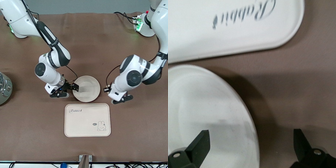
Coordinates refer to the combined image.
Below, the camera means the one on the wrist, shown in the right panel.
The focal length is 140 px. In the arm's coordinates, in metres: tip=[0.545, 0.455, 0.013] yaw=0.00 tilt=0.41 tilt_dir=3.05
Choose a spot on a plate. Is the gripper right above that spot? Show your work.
Plate: pixel (198, 109)
Spot straight below the gripper: (253, 130)
Gap right in the picture ≈ -0.096 m
Gap up in the picture ≈ 0.014 m
Picture right, in the arm's axes = (cos(yaw), sin(yaw)) = (cos(0.00), sin(0.00)) = (1.000, 0.000)
Picture up, in the arm's axes = (-sin(yaw), cos(yaw)) = (0.000, 1.000)
Move = gap right × picture right + gap up × picture up = -0.096 × (1.000, 0.000) + 0.014 × (0.000, 1.000) = (-0.096, 0.014) m
Goal = tip + move = (0.545, 0.455) + (-0.096, 0.014) = (0.449, 0.469) m
Distance to move = √((-0.096)² + 0.014²) = 0.097 m
Lined up (within 0.02 m)? 0.097 ≥ 0.02, so no
